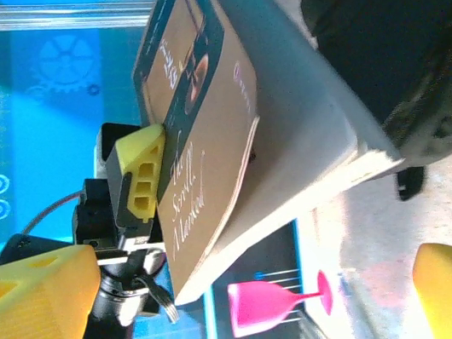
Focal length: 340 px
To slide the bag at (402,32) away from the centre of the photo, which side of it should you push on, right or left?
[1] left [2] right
[1] left
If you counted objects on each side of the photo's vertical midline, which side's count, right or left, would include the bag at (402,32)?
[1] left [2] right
[2] right
